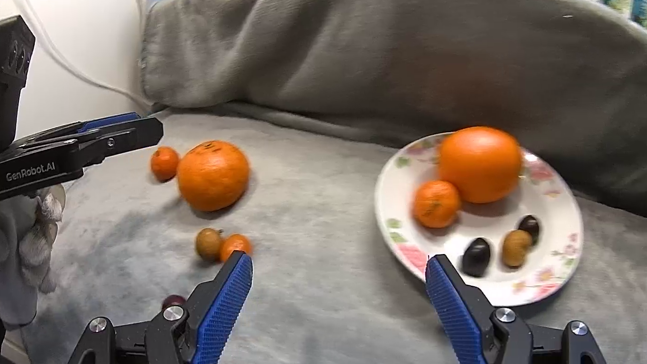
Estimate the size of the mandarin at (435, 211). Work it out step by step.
Actual span ≈ 3.8 cm
Endpoints: (434, 229), (439, 180)
Apparent span = sqrt((439 - 434)^2 + (229 - 180)^2) = 49 px
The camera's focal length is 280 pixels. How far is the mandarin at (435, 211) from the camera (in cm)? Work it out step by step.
Distance from the camera = focal length * actual span / apparent span = 280 * 3.8 / 49 = 21.7 cm
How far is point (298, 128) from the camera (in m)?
0.347
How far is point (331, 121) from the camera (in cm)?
33.3
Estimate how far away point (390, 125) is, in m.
0.306
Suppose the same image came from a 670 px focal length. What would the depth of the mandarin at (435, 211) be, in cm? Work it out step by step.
Distance from the camera = focal length * actual span / apparent span = 670 * 3.8 / 49 = 52.0 cm
